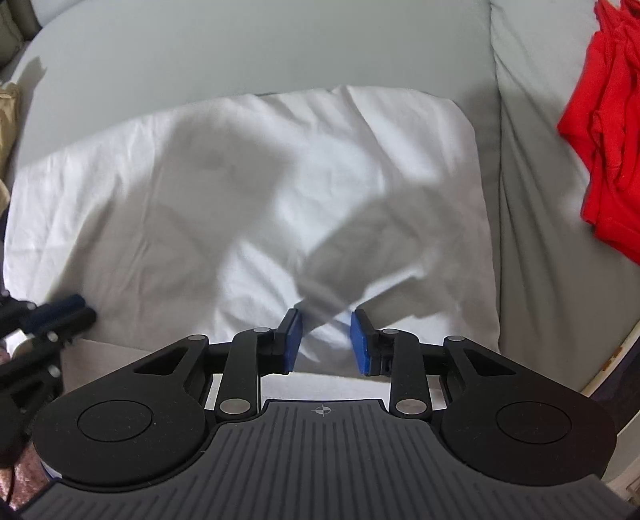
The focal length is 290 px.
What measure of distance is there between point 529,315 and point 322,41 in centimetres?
25.9

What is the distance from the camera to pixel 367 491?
36mm

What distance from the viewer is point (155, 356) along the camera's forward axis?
0.075 metres

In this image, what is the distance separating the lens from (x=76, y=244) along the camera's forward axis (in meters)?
0.171

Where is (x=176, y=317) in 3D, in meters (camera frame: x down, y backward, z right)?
(0.038, -0.160, -0.090)

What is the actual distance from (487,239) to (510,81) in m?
0.170

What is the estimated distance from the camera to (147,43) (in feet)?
0.662

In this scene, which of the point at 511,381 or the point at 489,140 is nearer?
the point at 511,381

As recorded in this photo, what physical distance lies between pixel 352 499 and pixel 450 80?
253mm

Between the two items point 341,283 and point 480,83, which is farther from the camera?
point 480,83

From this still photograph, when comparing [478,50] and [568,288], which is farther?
[478,50]

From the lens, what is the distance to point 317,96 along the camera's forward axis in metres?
0.181

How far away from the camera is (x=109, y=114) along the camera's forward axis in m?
0.194

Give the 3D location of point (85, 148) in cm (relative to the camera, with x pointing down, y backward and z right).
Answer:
(-9.4, -18.9, -21.6)

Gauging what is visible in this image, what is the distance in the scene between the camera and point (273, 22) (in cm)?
19.4

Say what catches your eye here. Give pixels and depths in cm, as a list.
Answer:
- white garment [256,192]: 17.2 cm
- adjoining grey cushion [532,224]: 18.7 cm

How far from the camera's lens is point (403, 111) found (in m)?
0.177

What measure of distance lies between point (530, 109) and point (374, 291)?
0.208 metres
